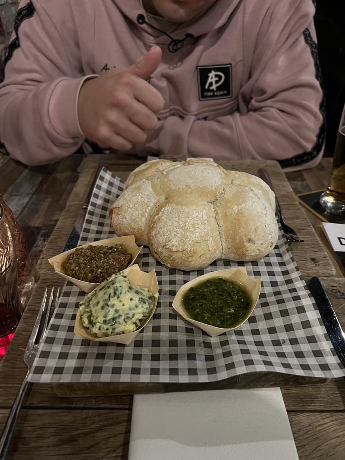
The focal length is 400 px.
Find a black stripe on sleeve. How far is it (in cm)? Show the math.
Pixel: (321, 107)
Endpoints: (307, 162), (308, 29)
Size in the image = sqrt((308 - 307)^2 + (162 - 29)^2) = 133 px
True size: about 20.2 cm
Depth = focal length * true size / size in the image = 400 * 20.2 / 133 = 60.8 cm
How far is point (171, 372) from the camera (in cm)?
34.2
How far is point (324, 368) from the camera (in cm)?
34.7
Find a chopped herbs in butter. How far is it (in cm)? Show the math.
Pixel: (116, 307)
Endpoints: (81, 317), (152, 295)
Size in the image = sqrt((152 - 81)^2 + (317 - 295)^2) = 74 px
True size: about 6.8 cm
Depth = focal length * true size / size in the image = 400 * 6.8 / 74 = 36.8 cm
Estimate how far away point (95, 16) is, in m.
0.581
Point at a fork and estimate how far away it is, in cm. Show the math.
Pixel: (284, 226)
Endpoints: (260, 167), (294, 241)
Size in the image = sqrt((294 - 260)^2 + (241 - 167)^2) = 81 px
True size: about 9.7 cm
Depth = focal length * true size / size in the image = 400 * 9.7 / 81 = 47.9 cm
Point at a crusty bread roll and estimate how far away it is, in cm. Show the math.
Pixel: (196, 213)
Endpoints: (114, 202), (276, 223)
Size in the image = sqrt((276 - 114)^2 + (223 - 202)^2) = 163 px
True size: about 17.6 cm
Depth = focal length * true size / size in the image = 400 * 17.6 / 163 = 43.2 cm
